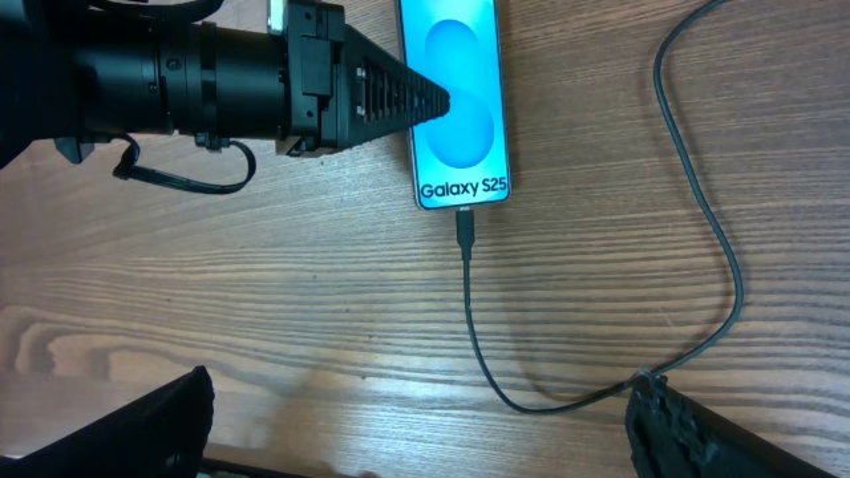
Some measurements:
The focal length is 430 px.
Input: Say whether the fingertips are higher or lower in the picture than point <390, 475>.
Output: The fingertips are higher in the picture.
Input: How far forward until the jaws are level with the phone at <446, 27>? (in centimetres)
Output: About 24.1 cm.
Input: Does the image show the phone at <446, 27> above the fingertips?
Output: Yes.
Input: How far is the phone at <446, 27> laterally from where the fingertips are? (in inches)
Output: It's 0.6 in right.
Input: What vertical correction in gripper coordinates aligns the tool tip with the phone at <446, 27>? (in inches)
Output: The gripper should go 3.1 in up.
